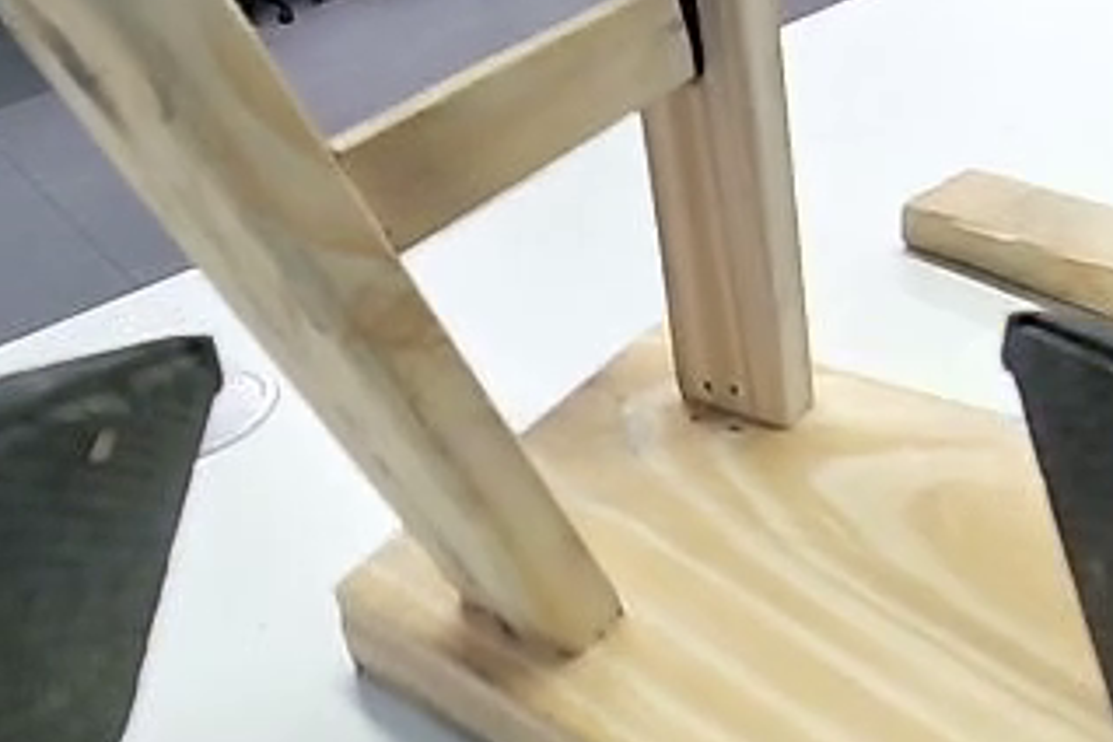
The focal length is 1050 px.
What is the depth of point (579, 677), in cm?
23.1
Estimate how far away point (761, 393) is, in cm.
28.6
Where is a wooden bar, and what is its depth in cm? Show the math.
Position in the image: (194, 85)
Edges: (102, 144), (250, 32)
Span in pixels = √((250 - 102)² + (144 - 32)²) = 186 px
Physical span ≈ 3.0 cm
Depth = focal length · physical span / span in pixels = 1050 · 3.0 / 186 = 16.9 cm
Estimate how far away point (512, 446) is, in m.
0.210
